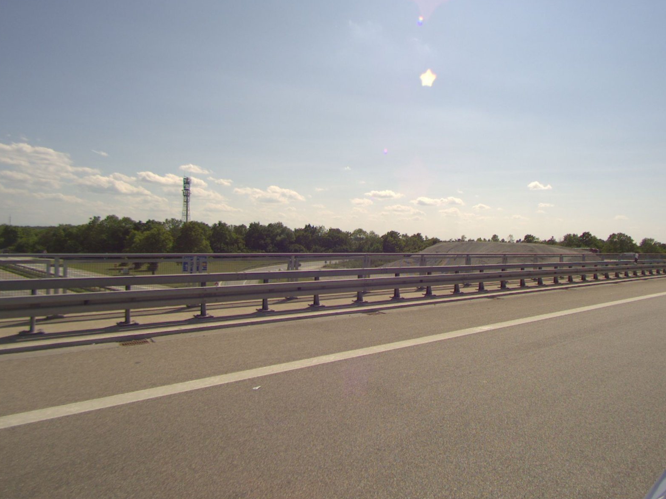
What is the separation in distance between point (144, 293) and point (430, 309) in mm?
6215

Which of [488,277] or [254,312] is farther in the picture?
[488,277]

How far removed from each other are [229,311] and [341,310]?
2.42m

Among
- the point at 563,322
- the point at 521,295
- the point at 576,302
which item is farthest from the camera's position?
the point at 521,295

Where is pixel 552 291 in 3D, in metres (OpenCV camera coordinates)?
(7.80, 1.42, 14.55)

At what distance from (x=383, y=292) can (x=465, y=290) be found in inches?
117

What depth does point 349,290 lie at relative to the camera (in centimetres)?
1010

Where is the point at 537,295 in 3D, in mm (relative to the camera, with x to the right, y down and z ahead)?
(6661, 1418, 13337)

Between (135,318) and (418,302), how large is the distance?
6604 millimetres

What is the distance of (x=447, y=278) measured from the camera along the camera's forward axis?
12361mm

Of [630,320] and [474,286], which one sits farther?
[474,286]

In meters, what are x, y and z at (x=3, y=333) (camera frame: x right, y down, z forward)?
(-5.05, 1.23, 6.75)

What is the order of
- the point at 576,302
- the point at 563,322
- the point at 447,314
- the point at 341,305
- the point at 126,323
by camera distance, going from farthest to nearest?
the point at 576,302, the point at 341,305, the point at 447,314, the point at 563,322, the point at 126,323

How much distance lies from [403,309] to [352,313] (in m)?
1.54

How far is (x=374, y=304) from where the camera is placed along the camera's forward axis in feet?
34.0

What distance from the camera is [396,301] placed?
10898mm

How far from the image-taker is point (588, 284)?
16.7 metres

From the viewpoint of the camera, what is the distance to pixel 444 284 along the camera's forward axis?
12.2 meters

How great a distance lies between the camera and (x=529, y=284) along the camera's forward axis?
1542cm

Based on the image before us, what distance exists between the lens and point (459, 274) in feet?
41.1

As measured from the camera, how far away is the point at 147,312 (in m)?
8.53

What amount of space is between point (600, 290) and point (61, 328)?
1615cm

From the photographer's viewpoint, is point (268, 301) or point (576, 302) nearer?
point (268, 301)
